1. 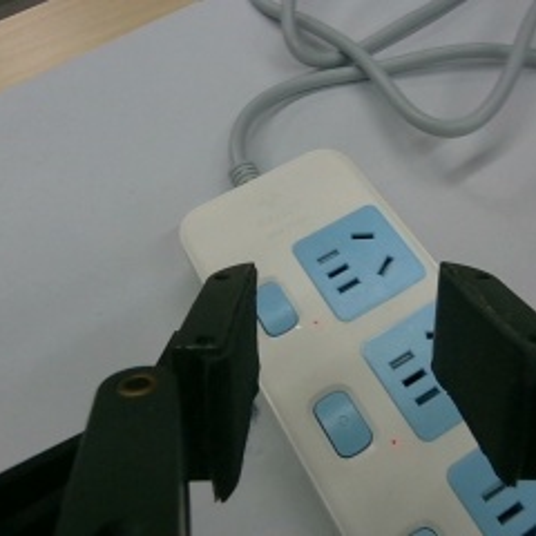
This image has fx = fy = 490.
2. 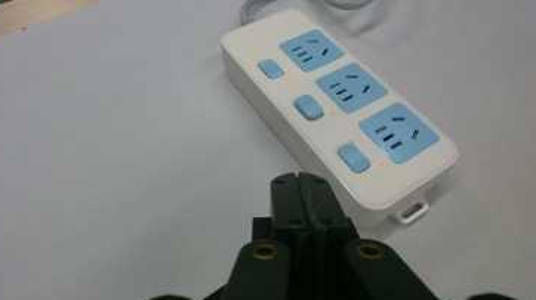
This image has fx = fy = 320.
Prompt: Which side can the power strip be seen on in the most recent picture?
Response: right

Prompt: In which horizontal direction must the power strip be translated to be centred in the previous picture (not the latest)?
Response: left

